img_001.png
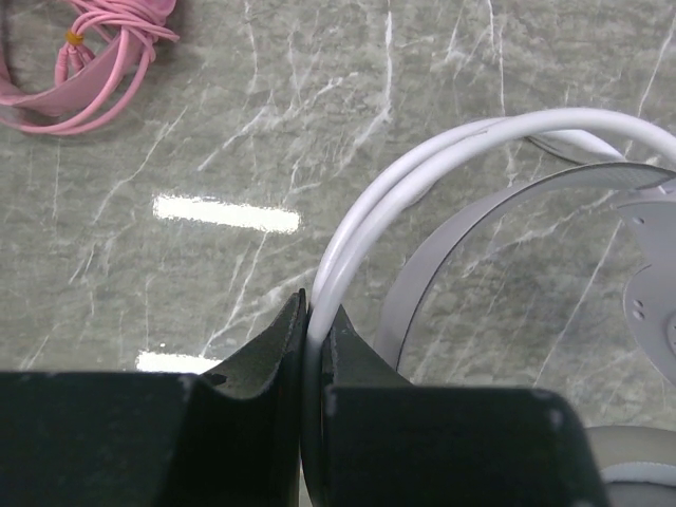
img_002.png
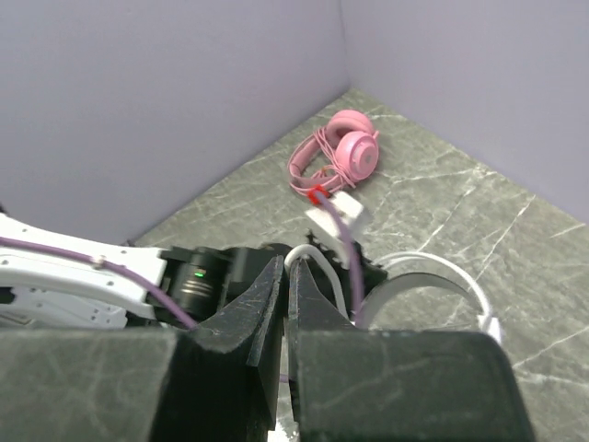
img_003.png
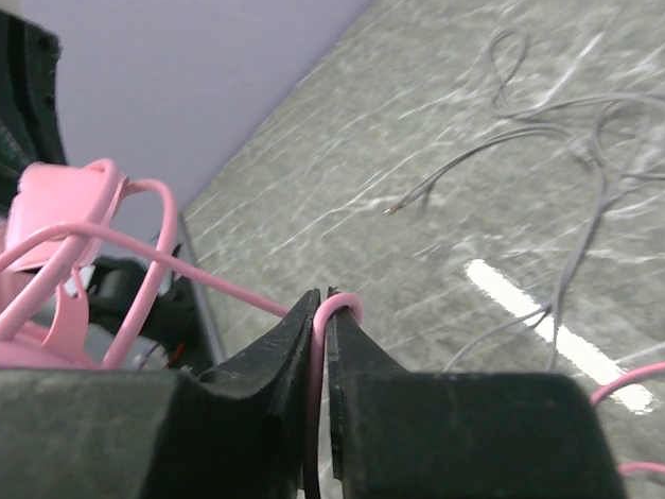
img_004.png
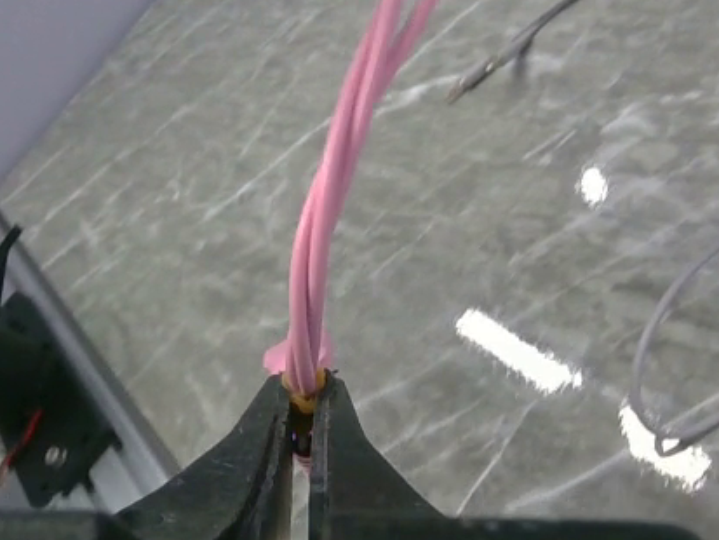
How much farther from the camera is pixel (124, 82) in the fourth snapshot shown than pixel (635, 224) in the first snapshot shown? 484 millimeters
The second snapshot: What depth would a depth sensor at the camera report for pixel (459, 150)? 788 millimeters
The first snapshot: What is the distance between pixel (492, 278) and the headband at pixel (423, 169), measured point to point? 298 millimeters
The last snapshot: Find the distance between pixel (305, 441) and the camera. 120 millimeters
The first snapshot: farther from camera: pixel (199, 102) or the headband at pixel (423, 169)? pixel (199, 102)
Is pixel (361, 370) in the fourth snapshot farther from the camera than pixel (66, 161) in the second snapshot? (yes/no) no
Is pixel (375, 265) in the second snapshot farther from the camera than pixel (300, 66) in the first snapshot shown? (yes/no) yes
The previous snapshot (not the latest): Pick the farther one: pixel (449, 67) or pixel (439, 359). pixel (449, 67)
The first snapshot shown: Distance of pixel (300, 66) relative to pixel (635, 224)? 308 millimeters
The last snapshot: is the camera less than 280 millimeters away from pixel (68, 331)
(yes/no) no
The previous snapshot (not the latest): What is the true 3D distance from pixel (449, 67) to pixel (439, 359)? 374 millimeters
